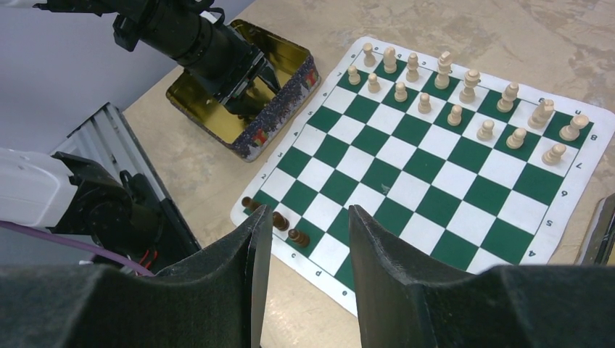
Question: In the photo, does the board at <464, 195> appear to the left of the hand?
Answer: No

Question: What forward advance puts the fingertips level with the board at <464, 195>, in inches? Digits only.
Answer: 4.8

